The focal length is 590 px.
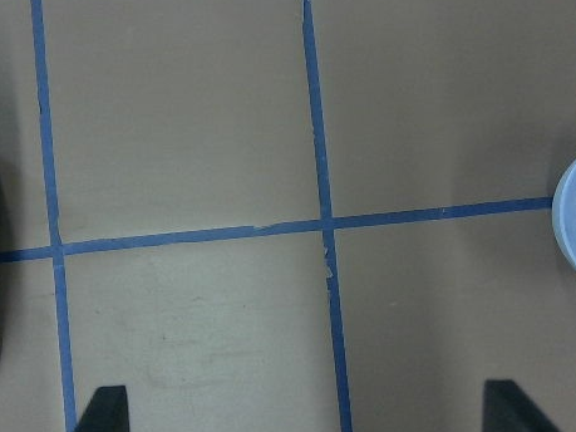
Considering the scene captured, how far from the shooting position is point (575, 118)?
501mm

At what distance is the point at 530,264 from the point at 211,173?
283 mm

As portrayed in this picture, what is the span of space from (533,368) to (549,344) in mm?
24

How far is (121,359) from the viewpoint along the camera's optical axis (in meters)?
0.515

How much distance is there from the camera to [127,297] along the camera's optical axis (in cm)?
51.0

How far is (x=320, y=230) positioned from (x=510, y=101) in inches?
7.62

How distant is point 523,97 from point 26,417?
51.1cm

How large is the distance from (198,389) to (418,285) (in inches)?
8.28

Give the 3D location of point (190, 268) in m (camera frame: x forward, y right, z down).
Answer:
(0.508, -0.085, 0.045)

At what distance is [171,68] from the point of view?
492mm

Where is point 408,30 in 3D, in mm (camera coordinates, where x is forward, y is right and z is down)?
(492, 102, -156)

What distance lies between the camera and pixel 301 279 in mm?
510

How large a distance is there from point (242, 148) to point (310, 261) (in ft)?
0.371

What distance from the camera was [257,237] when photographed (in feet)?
1.661

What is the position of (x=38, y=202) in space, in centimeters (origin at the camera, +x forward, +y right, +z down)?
(50.1, -21.7, -1.1)

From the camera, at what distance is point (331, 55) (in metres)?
0.493

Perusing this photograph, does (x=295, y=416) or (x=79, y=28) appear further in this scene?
(x=295, y=416)

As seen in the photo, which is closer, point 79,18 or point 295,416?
point 79,18

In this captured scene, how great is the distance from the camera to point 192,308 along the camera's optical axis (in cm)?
51.1

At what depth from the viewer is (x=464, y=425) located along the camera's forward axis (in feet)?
1.713
